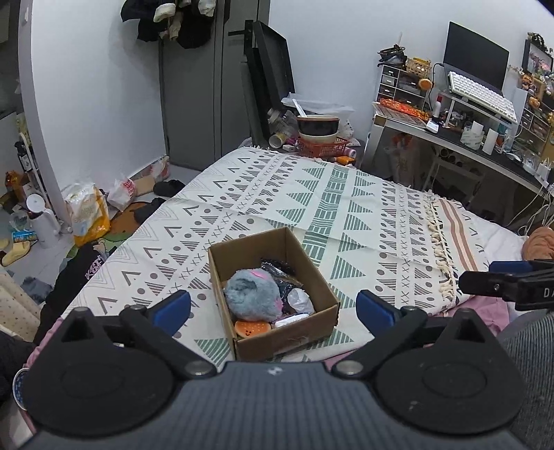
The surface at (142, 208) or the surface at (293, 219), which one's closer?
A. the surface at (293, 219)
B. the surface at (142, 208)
A
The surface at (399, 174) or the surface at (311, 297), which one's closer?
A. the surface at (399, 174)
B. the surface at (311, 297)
B
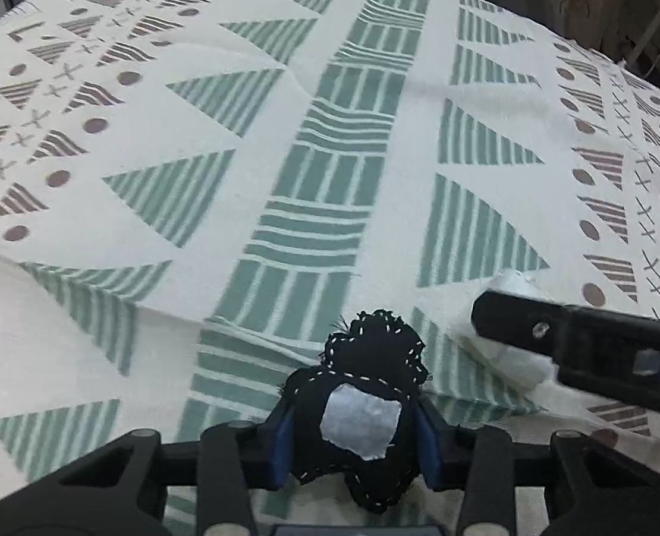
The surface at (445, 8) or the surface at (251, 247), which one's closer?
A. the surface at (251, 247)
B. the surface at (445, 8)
A
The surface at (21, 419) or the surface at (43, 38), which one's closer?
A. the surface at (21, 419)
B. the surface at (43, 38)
A
